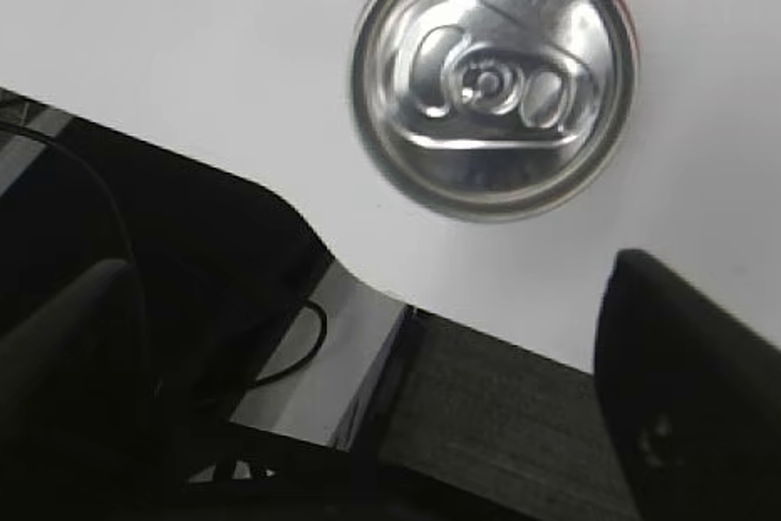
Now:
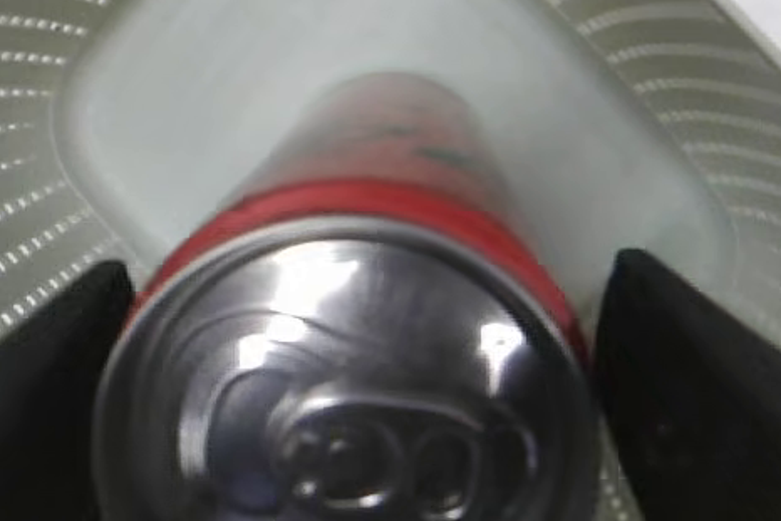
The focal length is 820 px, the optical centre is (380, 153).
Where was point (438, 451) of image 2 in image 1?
moved
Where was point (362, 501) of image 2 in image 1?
moved
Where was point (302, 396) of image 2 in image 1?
moved
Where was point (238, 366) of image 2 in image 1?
moved
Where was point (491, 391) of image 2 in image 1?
moved
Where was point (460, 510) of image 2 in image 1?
moved
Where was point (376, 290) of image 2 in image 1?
moved
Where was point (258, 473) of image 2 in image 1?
moved
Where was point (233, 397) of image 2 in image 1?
moved
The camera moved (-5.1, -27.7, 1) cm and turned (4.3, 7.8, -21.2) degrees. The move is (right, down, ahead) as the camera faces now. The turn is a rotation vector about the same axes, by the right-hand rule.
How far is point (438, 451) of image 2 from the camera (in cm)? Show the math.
Match in image 1: it moved, so can't triangulate
Depth by eye: about 8.7 cm
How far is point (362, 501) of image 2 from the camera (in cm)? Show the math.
Match in image 1: it moved, so can't triangulate
Depth by eye: about 8.8 cm
